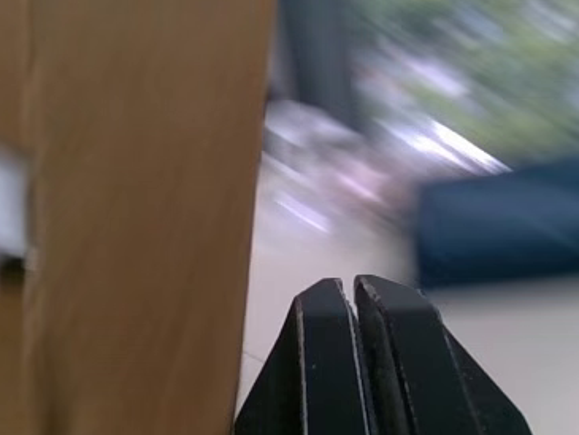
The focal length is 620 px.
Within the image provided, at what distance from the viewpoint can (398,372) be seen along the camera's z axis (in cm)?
6.7

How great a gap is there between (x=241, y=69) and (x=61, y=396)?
1.85 inches

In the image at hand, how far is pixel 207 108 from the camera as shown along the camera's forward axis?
0.081 metres

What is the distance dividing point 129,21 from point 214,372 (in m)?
0.044

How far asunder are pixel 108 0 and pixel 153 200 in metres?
0.024

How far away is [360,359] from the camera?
0.071 m

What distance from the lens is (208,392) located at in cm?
7.5

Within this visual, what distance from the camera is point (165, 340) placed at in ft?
0.242

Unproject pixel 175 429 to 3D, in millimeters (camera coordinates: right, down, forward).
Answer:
(-13, 25, 72)

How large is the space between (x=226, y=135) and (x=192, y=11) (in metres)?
0.016

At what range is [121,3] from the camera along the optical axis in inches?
3.06

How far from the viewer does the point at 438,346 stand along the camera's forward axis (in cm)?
7.1

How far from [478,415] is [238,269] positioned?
0.035 metres

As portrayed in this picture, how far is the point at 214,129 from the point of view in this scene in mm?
81

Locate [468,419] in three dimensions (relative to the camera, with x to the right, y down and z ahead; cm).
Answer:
(1.8, 2.1, 6.2)

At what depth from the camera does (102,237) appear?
0.074m

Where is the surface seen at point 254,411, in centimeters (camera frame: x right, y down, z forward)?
(-0.4, 2.1, 6.6)
